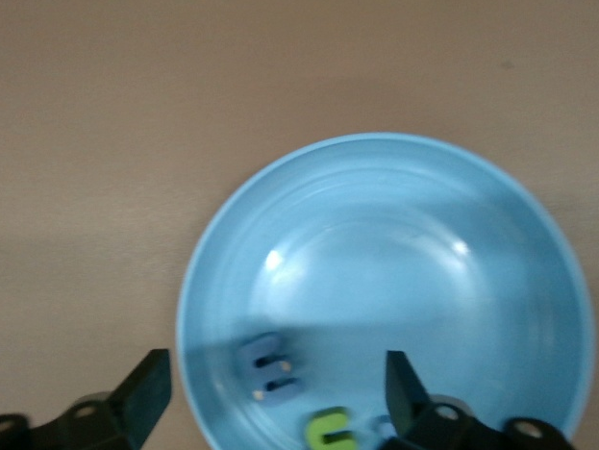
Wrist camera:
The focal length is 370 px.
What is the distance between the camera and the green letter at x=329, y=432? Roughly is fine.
Around 0.20 m.
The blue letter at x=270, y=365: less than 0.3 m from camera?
Yep.
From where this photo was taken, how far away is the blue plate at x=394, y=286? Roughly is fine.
Around 0.20 m.
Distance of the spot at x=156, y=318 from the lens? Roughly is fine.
Around 0.22 m.
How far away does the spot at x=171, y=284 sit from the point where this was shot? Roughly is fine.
Around 0.22 m.
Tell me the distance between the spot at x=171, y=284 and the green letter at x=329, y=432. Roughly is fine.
Around 0.12 m.
